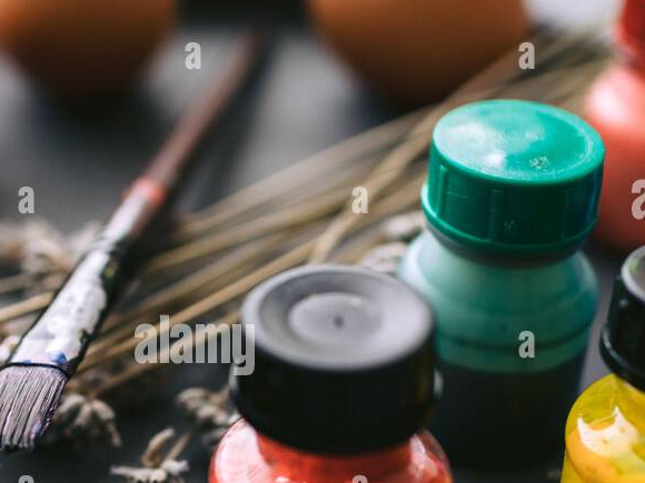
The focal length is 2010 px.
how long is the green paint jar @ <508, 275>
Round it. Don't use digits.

six centimetres

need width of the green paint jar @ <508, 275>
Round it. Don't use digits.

three centimetres

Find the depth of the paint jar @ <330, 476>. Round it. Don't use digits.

thirty-one centimetres

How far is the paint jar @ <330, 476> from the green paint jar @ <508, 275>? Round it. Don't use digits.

six centimetres

